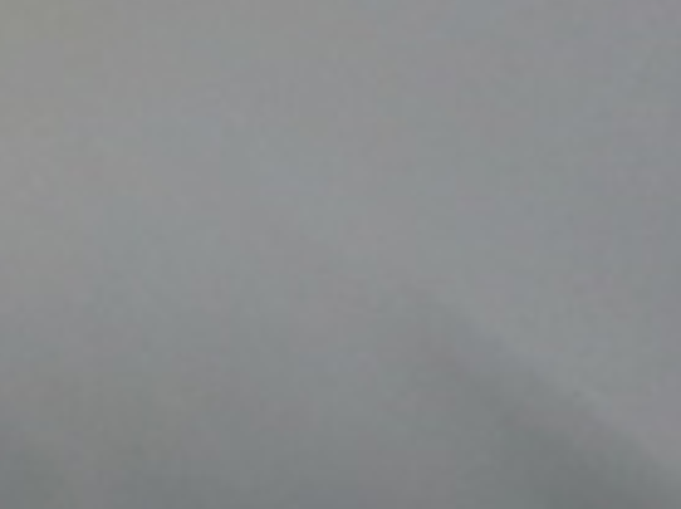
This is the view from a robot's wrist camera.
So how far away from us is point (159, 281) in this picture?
Close to 6.8 inches.

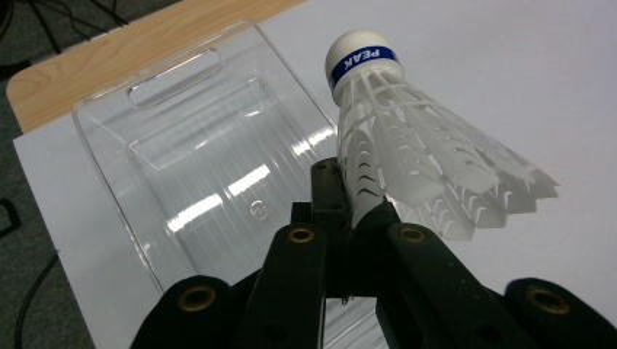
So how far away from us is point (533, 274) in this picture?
Close to 11.0 inches.

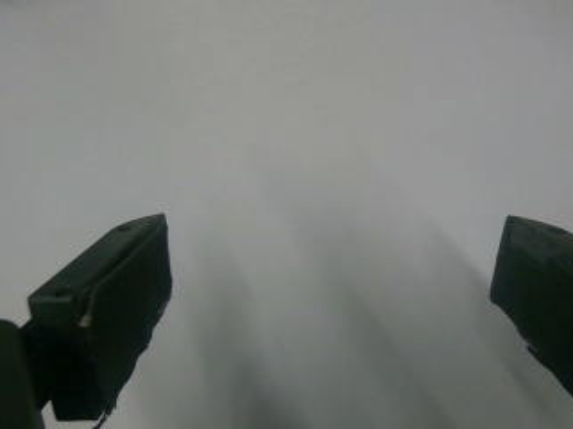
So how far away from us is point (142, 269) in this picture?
Close to 3.1 inches.

